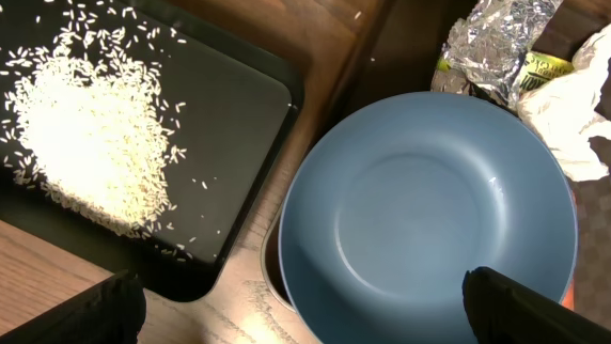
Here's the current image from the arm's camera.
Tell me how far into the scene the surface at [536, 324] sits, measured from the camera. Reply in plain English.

Maybe 2.7 in.

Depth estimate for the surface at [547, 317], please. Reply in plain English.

2.6 in, roughly.

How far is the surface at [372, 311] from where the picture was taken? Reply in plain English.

It's 11.1 in away.

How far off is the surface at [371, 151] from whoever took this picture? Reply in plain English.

The camera is 10.4 in from the surface at [371, 151].

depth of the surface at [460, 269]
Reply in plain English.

Its depth is about 11.2 in.

